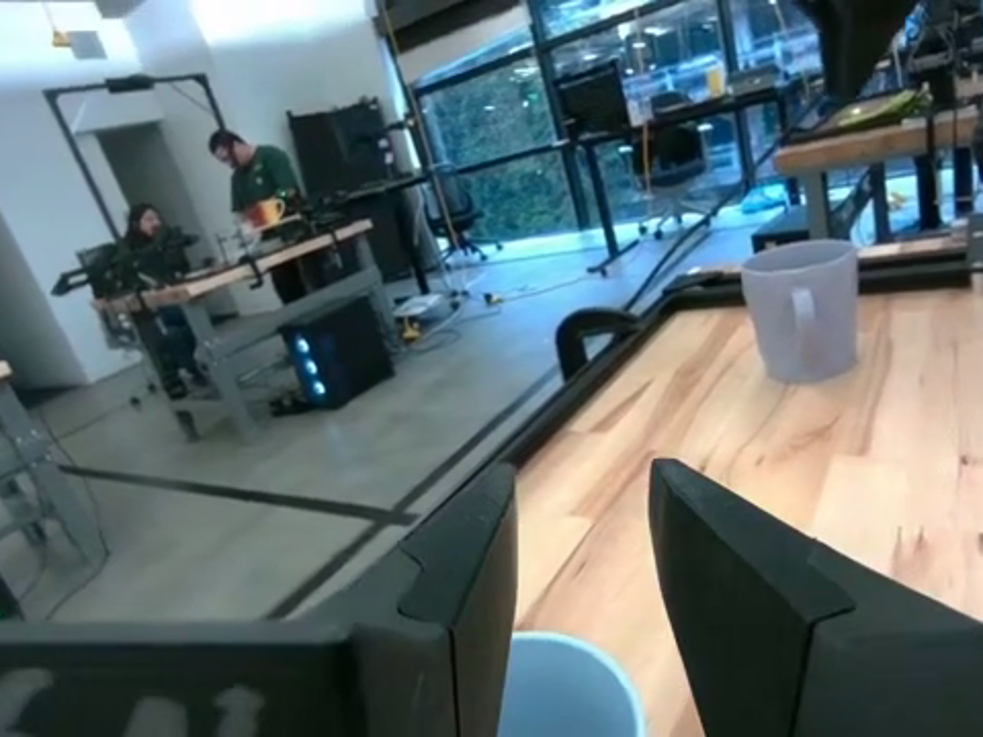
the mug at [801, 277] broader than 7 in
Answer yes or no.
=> no
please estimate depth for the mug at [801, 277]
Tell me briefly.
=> From where the picture was taken, the mug at [801, 277] is about 51.9 cm away.
